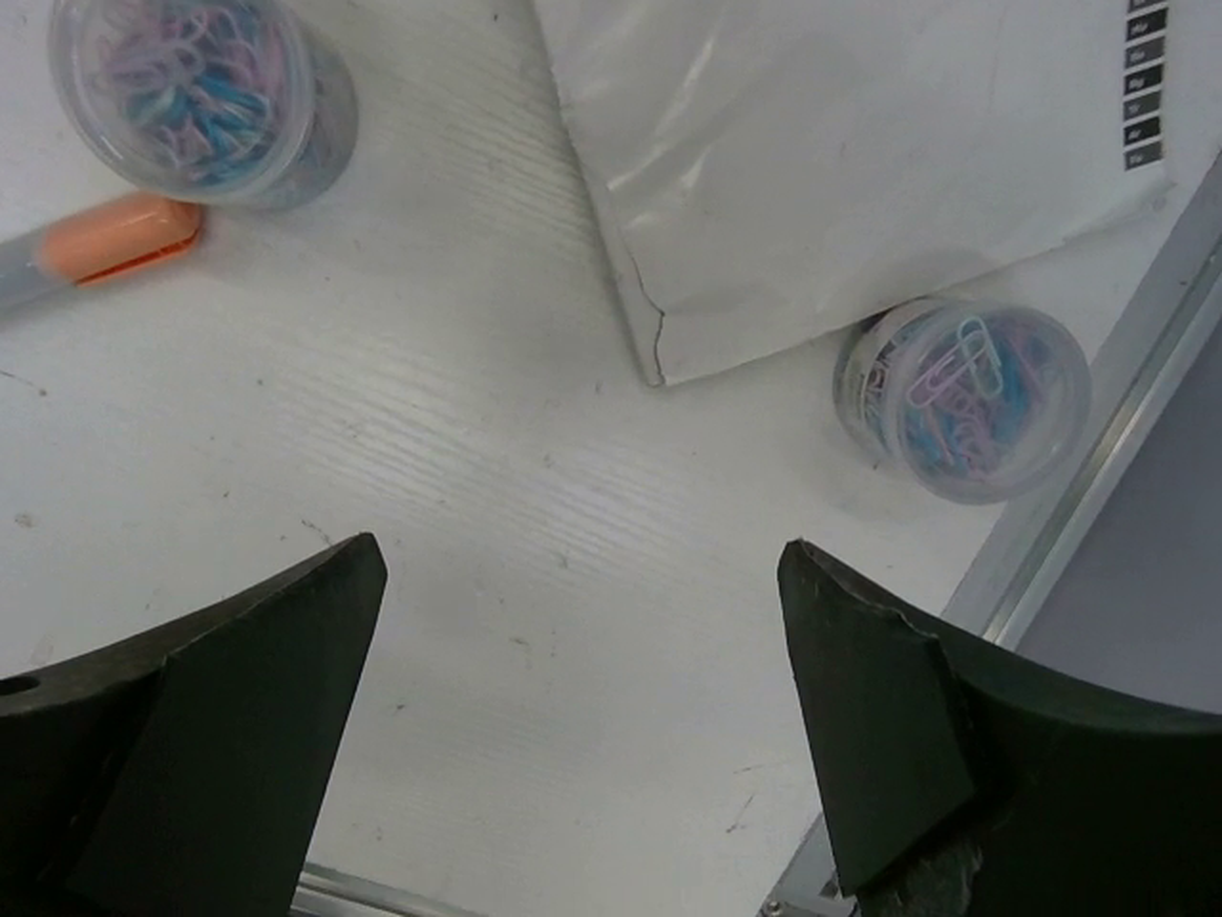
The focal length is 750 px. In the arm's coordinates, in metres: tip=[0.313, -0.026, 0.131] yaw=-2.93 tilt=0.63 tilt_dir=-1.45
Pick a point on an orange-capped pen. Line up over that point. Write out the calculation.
Orange-capped pen: at (138, 230)
Where the gripper would land: (572, 431)
Offset right in the image ≈ -0.127 m
Offset up in the image ≈ 0.066 m
Image right, in the arm's axes = (cos(yaw), sin(yaw)) = (cos(-2.93), sin(-2.93)) = (-0.978, -0.210)
Image up, in the arm's axes = (-sin(yaw), cos(yaw)) = (0.210, -0.978)
Move = offset right × image right + offset up × image up = -0.127 × (-0.978, -0.210) + 0.066 × (0.210, -0.978) = (0.138, -0.038) m
Goal = tip + move = (0.313, -0.026) + (0.138, -0.038) = (0.451, -0.064) m
Length of the move = √(0.138² + (-0.038)²) = 0.143 m
Already lined up (within 0.02 m)? 0.143 ≥ 0.02, so no
